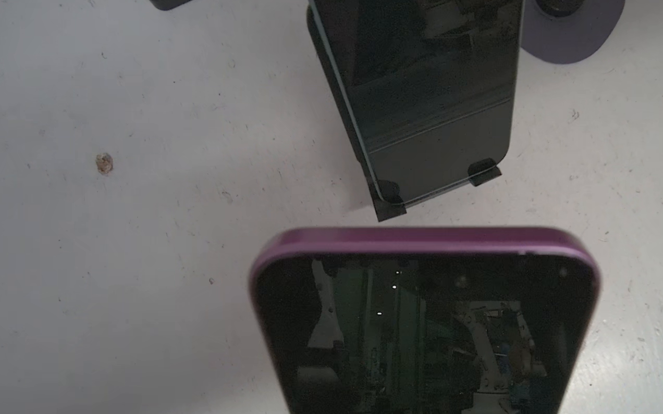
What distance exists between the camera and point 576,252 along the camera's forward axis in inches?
2.28

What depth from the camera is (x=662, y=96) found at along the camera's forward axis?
19.4cm

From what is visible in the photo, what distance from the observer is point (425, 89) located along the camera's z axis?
5.84 inches

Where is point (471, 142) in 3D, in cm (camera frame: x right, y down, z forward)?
(7.2, -3.1, 17.2)

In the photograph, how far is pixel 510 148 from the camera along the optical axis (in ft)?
0.684

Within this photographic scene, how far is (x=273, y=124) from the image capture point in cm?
24.3

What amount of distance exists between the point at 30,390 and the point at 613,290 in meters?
0.356

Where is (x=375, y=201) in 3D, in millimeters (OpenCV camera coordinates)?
(26, -2, 194)

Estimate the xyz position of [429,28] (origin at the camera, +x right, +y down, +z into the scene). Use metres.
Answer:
(0.037, -0.060, 0.132)

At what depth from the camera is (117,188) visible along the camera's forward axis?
0.839 feet

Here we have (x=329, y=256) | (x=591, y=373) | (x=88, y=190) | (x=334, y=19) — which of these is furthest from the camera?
(x=88, y=190)

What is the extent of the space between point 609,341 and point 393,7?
0.666ft

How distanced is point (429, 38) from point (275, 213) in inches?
5.33

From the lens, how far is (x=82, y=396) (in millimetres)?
236

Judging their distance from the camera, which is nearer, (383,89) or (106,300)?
(383,89)

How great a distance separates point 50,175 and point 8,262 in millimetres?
54

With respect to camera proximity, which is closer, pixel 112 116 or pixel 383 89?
pixel 383 89

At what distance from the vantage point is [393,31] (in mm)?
131

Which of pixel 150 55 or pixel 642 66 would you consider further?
pixel 150 55

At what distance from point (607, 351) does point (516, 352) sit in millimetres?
168

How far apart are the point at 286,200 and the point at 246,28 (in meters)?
0.107

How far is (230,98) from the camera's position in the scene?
251 millimetres

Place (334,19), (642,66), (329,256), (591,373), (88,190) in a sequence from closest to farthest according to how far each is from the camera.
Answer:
(329,256)
(334,19)
(591,373)
(642,66)
(88,190)
